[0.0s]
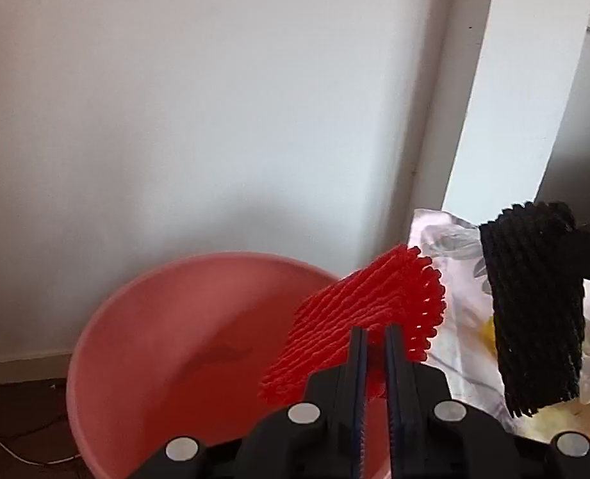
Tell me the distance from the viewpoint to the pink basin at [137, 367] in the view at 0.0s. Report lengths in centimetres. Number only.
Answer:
29.6
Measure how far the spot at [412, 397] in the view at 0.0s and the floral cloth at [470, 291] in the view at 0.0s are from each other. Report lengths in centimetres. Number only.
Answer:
30.0
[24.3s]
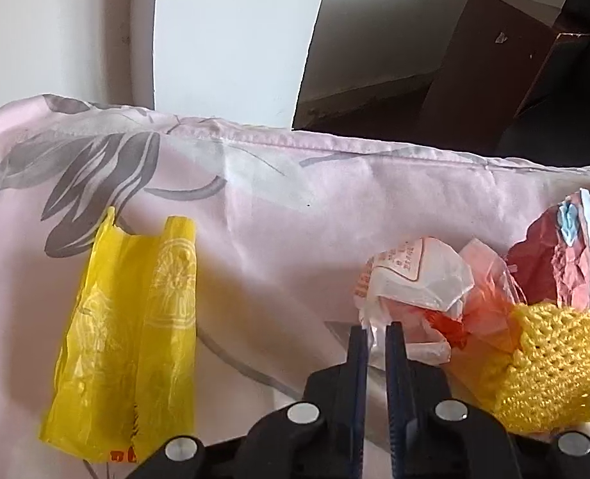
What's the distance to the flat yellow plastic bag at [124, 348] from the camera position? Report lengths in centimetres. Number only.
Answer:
12.9
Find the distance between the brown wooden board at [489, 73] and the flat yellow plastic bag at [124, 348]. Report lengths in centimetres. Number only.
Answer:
70.4
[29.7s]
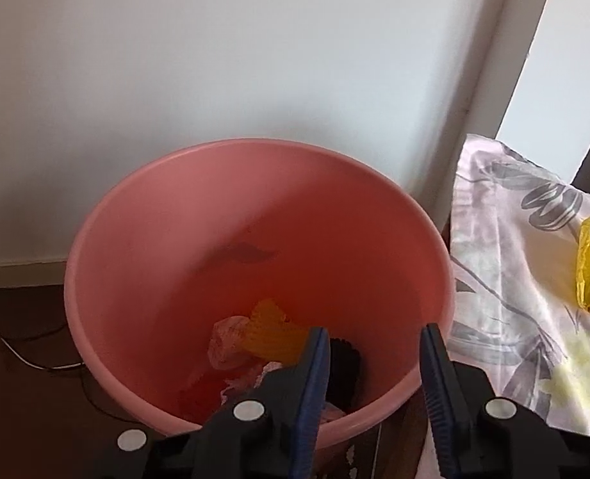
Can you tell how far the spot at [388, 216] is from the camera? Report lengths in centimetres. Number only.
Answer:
26.9
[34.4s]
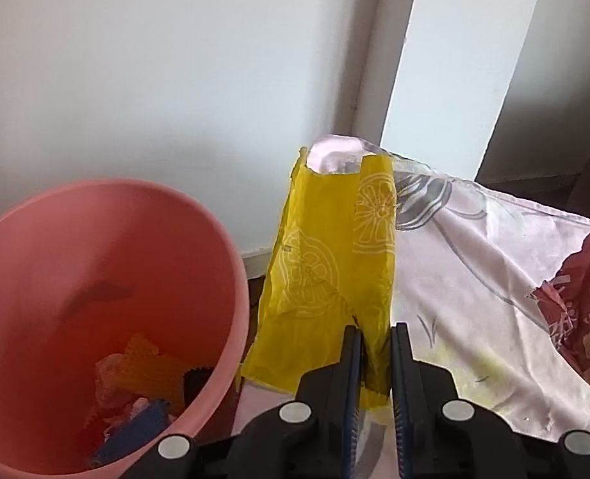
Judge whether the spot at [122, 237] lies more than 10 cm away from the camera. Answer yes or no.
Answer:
yes
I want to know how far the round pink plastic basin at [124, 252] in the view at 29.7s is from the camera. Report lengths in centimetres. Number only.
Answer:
25.7
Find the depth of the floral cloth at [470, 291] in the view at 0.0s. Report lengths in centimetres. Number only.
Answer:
34.5
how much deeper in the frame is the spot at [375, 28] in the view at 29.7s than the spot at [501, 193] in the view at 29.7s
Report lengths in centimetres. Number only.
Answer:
22.9
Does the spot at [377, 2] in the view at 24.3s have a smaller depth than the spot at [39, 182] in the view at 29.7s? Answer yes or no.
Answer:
no
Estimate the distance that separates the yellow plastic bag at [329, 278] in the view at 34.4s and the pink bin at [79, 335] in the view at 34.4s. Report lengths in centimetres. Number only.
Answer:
30.7
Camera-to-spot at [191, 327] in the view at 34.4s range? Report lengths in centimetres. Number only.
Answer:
33.2
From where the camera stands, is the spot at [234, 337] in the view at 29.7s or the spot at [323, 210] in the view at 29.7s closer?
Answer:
spot at [323, 210] in the view at 29.7s
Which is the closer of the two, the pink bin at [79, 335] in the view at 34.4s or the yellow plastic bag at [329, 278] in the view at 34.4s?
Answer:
yellow plastic bag
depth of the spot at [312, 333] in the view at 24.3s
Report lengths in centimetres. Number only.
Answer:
15.3
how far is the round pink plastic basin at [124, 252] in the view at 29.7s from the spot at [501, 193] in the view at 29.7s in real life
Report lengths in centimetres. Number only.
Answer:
32.4
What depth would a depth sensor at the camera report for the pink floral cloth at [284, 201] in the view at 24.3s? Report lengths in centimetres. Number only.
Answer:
19.6
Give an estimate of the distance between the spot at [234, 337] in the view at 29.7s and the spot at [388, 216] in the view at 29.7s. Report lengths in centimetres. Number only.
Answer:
19.1
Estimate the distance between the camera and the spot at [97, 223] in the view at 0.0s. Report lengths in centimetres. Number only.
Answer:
62.8
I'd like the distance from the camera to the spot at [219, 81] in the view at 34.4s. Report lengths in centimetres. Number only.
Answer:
60.0
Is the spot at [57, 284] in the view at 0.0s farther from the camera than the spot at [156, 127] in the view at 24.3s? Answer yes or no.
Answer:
yes
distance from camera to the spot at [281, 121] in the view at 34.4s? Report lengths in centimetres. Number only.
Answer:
68.9
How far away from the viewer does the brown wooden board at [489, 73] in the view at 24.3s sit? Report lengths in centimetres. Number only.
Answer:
59.9
